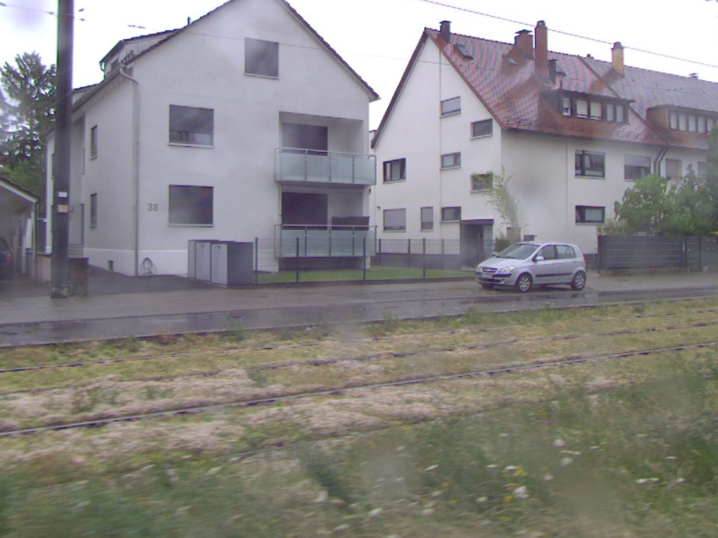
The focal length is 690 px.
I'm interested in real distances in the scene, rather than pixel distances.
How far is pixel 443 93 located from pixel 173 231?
1738 centimetres

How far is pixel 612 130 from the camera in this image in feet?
119

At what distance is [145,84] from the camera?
23.9 metres

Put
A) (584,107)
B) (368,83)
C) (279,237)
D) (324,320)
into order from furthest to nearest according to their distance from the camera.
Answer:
(584,107) → (368,83) → (279,237) → (324,320)

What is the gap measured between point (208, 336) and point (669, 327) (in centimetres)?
779

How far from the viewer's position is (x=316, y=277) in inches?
862

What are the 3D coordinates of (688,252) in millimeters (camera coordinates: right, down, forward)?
(15164, -762, 32772)

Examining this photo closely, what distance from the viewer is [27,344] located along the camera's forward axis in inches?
365

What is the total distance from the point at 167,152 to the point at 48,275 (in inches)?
247

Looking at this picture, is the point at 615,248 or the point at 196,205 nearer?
the point at 196,205

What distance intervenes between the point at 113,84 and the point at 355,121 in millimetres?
9913

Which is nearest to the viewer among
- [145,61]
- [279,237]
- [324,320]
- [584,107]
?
[324,320]

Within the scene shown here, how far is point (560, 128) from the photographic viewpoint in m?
33.9

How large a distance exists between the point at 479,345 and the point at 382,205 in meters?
30.9

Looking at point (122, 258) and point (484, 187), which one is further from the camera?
point (484, 187)

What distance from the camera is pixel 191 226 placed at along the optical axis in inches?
988

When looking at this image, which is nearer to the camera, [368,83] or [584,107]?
[368,83]

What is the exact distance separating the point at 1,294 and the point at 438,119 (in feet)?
80.9

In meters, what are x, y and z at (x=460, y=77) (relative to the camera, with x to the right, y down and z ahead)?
(5.09, -9.31, 34.67)

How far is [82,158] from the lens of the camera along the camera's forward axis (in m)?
30.3

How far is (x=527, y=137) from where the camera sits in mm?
33682

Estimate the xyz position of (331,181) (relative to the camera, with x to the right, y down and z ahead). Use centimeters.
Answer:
(-113, -344, 2824)

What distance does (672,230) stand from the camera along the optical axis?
34.9 m
